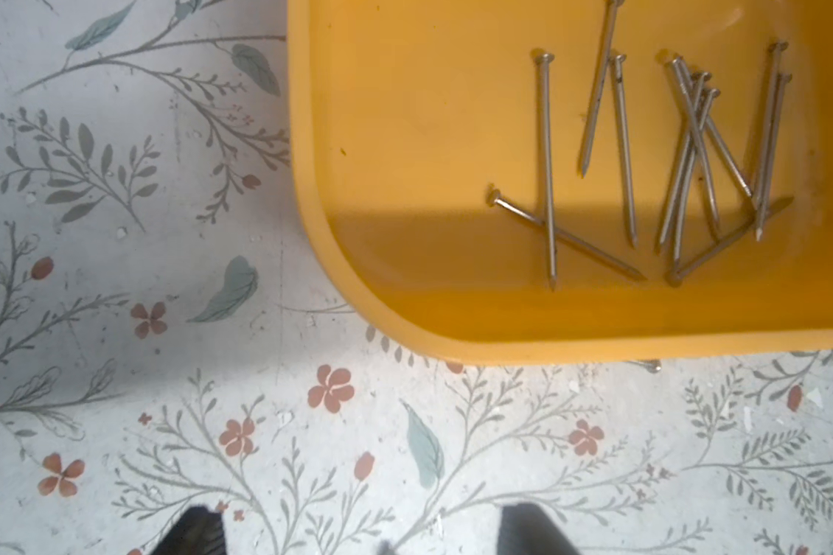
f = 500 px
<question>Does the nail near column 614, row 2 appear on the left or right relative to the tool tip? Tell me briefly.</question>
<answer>The answer is right.</answer>
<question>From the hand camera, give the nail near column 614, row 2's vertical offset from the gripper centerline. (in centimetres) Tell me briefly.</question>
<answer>8.1 centimetres up in the wrist view.</answer>
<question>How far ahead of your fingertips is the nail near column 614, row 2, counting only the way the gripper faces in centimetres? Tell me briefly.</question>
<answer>Approximately 16.7 centimetres.</answer>
